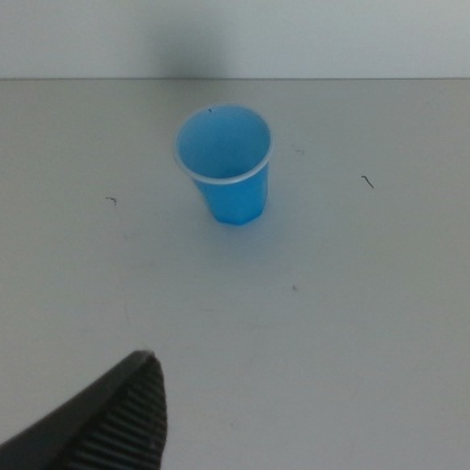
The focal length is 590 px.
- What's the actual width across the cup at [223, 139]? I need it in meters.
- 0.064 m.
